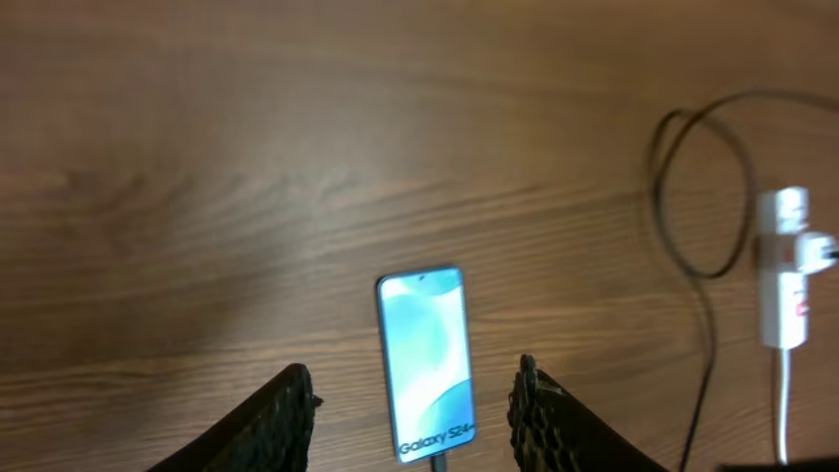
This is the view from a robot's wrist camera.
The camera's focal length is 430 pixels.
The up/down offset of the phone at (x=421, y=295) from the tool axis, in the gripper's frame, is 13 cm down.
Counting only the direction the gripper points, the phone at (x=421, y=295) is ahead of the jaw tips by 23 cm.
